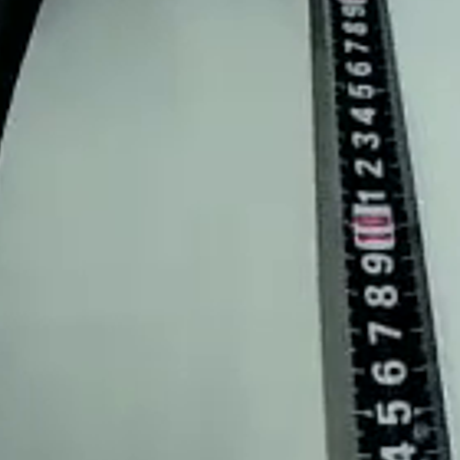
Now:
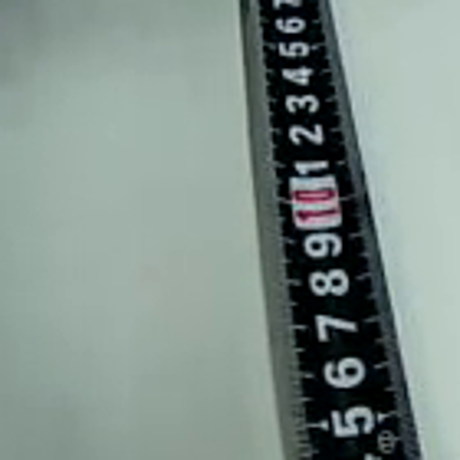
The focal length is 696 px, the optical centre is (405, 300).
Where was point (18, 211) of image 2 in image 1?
[88, 212]
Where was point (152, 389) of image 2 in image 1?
[209, 386]
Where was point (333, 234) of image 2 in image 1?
[387, 256]
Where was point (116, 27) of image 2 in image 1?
[190, 52]
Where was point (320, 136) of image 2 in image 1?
[380, 170]
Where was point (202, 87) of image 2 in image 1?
[269, 118]
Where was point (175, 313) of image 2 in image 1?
[235, 321]
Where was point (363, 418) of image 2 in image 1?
[402, 411]
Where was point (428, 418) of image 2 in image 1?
[456, 433]
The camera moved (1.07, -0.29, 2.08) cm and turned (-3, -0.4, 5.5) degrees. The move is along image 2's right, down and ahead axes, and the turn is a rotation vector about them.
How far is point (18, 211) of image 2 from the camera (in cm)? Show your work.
Match in image 1: (88, 212)
Lens distortion: too large to triangulate
Estimated depth: about 16.9 cm
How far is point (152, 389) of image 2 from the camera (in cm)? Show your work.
Match in image 1: (209, 386)
Lens distortion: too large to triangulate
Estimated depth: about 14.8 cm
